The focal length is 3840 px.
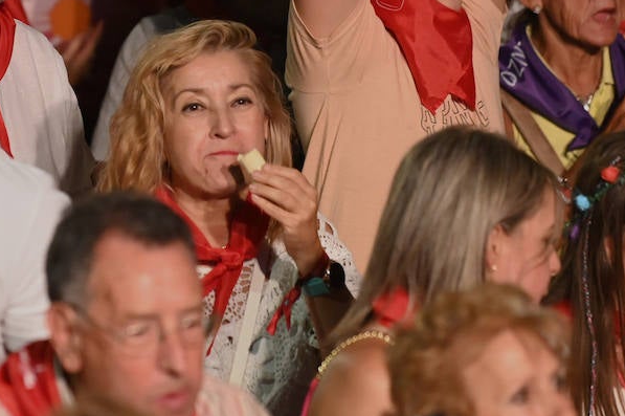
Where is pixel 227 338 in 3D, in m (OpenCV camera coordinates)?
(-0.19, 0.30, 8.71)

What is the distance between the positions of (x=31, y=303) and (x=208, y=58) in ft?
5.49

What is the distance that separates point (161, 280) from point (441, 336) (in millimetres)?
533

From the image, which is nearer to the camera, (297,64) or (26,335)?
(26,335)

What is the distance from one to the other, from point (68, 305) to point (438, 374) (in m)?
0.66

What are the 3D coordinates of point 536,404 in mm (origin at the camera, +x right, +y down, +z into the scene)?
(387, 340, 6652)

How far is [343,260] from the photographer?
871cm

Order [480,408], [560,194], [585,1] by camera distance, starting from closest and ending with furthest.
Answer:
[480,408], [560,194], [585,1]

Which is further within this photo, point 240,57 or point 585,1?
point 585,1

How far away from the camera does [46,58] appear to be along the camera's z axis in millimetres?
9679

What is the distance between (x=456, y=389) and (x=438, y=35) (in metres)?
2.70

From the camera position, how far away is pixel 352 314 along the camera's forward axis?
766cm

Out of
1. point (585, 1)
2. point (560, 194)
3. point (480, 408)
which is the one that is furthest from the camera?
point (585, 1)

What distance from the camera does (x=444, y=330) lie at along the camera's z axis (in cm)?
677

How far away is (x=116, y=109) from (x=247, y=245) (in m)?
1.05

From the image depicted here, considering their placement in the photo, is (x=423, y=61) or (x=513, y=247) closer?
(x=513, y=247)

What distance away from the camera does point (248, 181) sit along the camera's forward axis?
8.37 meters

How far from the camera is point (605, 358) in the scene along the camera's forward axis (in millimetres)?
8554

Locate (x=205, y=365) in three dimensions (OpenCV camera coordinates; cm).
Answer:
(-24, 36, 871)

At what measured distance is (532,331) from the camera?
266 inches

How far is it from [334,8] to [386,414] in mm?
2067

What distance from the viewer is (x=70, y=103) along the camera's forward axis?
9.71 metres

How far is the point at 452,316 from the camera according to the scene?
6793 mm
